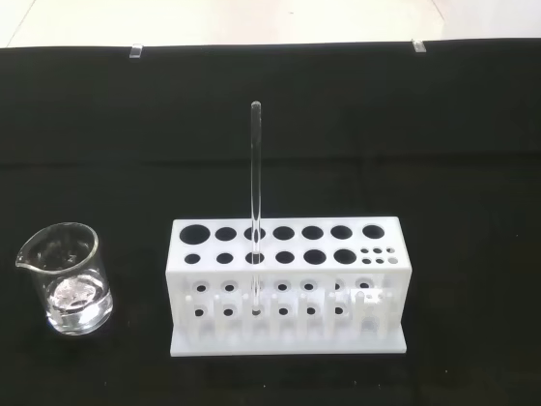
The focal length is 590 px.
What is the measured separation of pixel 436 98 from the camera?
923 mm

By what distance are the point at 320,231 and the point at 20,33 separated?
8.046 feet

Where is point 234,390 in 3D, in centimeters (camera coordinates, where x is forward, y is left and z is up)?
(55.1, 3.4, -17.4)

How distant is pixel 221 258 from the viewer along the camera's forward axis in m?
0.56

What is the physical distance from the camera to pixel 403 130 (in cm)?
85.8

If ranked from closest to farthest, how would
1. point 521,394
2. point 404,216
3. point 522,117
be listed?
point 521,394 < point 404,216 < point 522,117

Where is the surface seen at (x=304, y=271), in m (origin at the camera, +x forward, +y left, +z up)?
(0.545, -0.032, -0.063)

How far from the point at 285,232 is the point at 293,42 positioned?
212.1cm

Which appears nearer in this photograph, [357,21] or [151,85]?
[151,85]

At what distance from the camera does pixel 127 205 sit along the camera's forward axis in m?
0.74

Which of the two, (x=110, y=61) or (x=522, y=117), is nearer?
(x=522, y=117)

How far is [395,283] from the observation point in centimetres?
56.0

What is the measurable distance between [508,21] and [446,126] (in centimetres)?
72.0

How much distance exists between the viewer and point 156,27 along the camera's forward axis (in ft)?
8.74

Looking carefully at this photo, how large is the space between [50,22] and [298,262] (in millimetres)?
2517

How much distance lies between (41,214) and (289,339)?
1.158ft

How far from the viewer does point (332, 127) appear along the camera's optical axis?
0.86 metres

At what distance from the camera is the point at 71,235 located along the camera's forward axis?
0.58 meters

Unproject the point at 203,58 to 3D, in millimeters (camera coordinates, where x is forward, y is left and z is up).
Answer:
(1014, 116, 249)

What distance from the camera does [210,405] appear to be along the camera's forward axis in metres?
0.54

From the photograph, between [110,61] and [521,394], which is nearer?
[521,394]

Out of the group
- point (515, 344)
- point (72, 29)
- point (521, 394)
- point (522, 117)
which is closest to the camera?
point (521, 394)

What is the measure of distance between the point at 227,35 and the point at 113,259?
2112 millimetres
